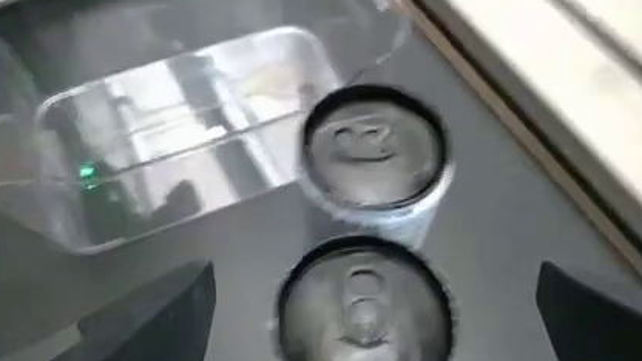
Grasp planning: width of the grey can near [377, 167] in metres?
=> Somewhere near 0.054m.
Give me the depth of the grey can near [377, 167]. Give it in metres.
=> I'd say 0.181m.
